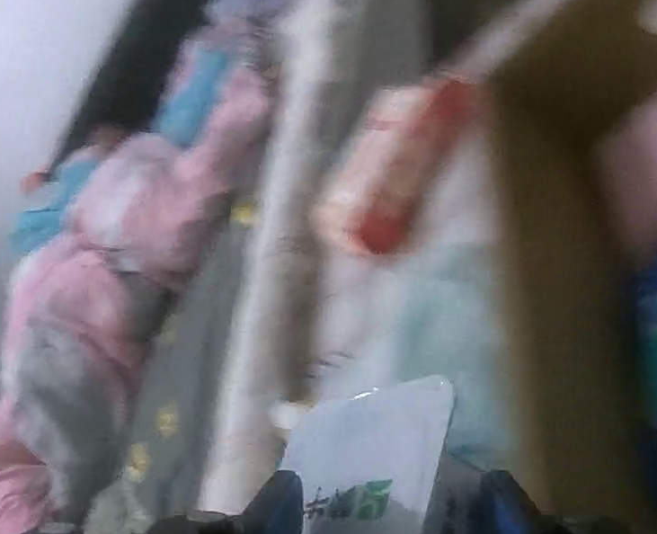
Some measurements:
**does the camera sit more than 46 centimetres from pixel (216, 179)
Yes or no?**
yes

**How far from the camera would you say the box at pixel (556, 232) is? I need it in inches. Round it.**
That's 13 inches.

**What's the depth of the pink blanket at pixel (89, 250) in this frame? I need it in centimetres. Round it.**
Looks like 139 centimetres.

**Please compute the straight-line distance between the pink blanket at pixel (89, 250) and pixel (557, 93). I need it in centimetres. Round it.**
I get 120 centimetres.

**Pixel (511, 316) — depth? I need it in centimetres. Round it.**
27 centimetres or so.

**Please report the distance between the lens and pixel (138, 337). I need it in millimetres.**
Maybe 1290 millimetres.

